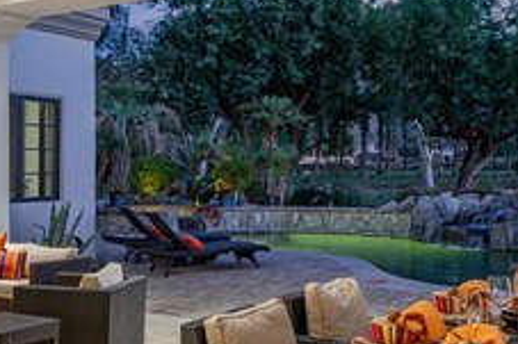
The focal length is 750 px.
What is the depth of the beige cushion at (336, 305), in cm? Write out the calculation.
Opposite edges: (305, 309), (368, 309)
Real size ≈ 28.9 cm
Size in the image = 368 − 305 = 63 px
Distance = focal length × real size ÷ size in the image = 750 × 28.9 ÷ 63 = 344.0 cm
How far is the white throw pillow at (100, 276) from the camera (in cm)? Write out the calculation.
Opposite edges: (79, 286), (123, 269)
Real size ≈ 31.6 cm
Size in the image = √((123 − 79)² + (286 − 269)²) = 47 px
Distance = focal length × real size ÷ size in the image = 750 × 31.6 ÷ 47 = 504.3 cm
